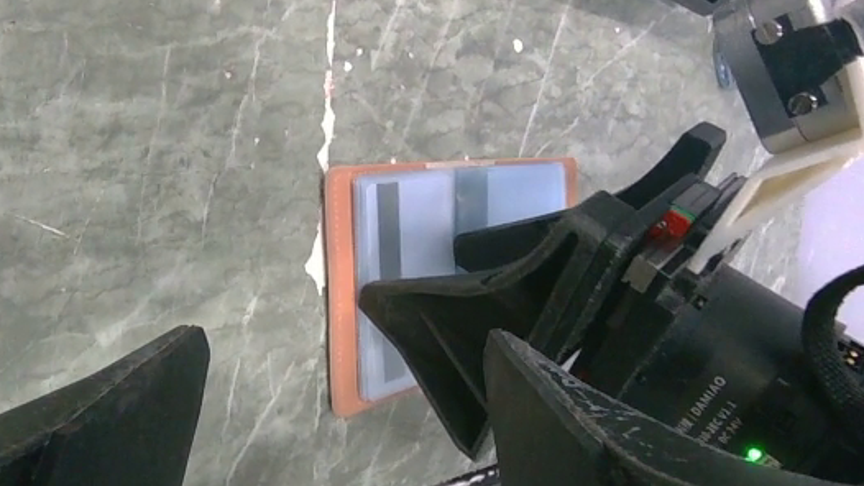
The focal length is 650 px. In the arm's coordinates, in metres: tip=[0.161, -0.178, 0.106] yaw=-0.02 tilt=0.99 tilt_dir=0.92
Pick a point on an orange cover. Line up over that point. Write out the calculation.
Orange cover: at (340, 245)
Spot straight below the gripper: (182, 293)
Error right in the picture: about 0.069 m
Error up in the picture: about 0.012 m
Picture right, in the arm's axes = (cos(yaw), sin(yaw)) = (cos(-0.02), sin(-0.02)) = (1.000, -0.020)
Picture up, in the arm's axes = (-sin(yaw), cos(yaw)) = (0.020, 1.000)
Move = error right * picture right + error up * picture up = 0.069 * (1.000, -0.020) + 0.012 * (0.020, 1.000) = (0.069, 0.011) m
New position = tip + move = (0.161, -0.178) + (0.069, 0.011) = (0.230, -0.167) m
Distance to move = sqrt(0.069^2 + 0.011^2) = 0.070 m
Lined up to begin with (within 0.02 m)? 0.070 >= 0.02, so no
